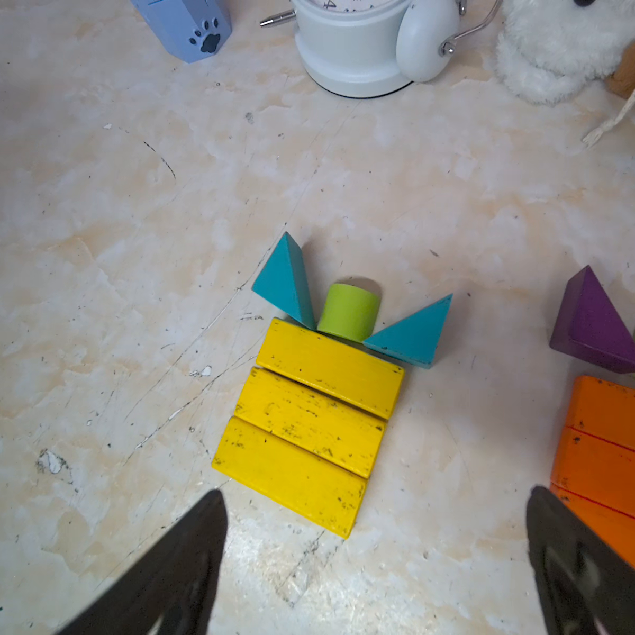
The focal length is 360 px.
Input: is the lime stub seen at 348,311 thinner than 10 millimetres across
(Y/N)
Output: N.
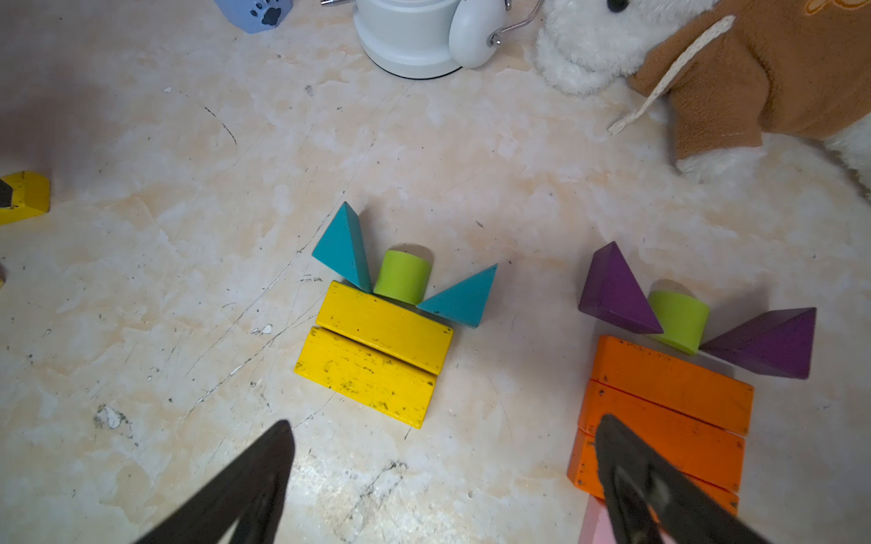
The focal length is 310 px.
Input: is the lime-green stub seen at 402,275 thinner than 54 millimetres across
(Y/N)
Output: Y.
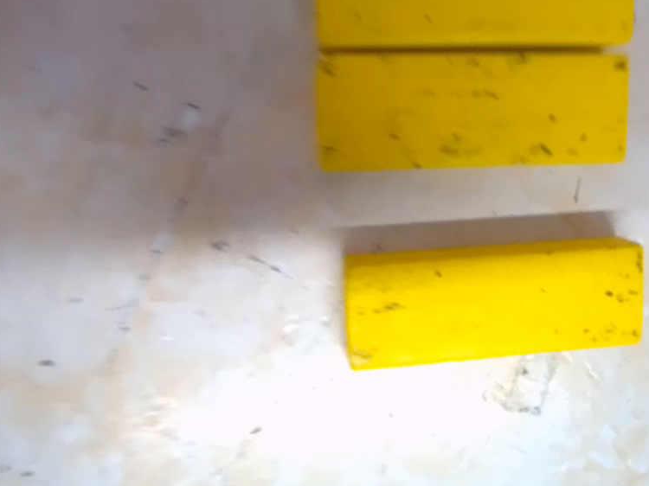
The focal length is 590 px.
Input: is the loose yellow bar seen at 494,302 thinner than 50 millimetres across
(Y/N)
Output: Y.
